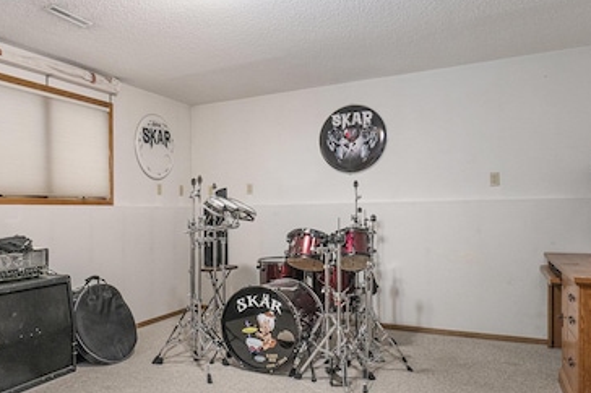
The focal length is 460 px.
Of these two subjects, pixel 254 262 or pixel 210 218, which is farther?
pixel 254 262

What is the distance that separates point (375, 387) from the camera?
117 inches

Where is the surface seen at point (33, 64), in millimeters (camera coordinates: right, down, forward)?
(-2046, -1033, 3339)

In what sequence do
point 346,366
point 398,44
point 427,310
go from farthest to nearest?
point 427,310 → point 398,44 → point 346,366

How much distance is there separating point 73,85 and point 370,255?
9.42 feet

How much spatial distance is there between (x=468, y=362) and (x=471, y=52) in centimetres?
247

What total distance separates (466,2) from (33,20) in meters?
2.76

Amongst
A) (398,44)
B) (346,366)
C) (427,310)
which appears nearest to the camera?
(346,366)

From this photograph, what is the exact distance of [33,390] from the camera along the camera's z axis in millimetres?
2659

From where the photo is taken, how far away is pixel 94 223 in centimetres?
395

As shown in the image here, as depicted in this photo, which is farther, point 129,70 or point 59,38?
point 129,70

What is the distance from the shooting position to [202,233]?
3.72m

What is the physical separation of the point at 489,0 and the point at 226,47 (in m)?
1.77

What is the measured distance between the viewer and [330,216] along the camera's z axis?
190 inches

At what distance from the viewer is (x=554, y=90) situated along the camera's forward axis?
13.9ft

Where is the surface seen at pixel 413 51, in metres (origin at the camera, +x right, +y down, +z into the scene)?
(0.91, -1.16, 3.94)

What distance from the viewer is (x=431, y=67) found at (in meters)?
4.45

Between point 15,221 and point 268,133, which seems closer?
point 15,221

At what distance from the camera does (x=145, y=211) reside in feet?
15.1

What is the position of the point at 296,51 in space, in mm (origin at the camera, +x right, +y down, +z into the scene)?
(-21, -1152, 3751)

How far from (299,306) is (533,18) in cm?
251

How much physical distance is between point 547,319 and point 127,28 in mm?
4026

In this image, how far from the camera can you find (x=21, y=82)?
3307 millimetres
